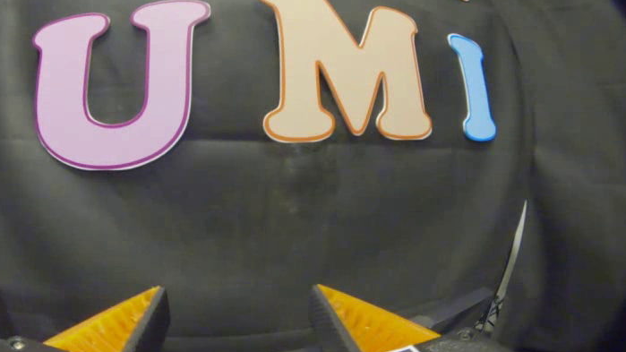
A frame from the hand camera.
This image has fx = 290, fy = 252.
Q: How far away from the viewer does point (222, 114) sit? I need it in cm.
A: around 38.5 centimetres
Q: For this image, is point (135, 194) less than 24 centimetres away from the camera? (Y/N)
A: N
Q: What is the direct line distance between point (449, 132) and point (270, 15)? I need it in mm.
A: around 415 millimetres
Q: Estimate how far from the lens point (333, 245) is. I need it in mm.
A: around 454 millimetres
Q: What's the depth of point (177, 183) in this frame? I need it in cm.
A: around 36.7 centimetres
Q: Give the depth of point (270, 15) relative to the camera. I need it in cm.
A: around 40.6 centimetres
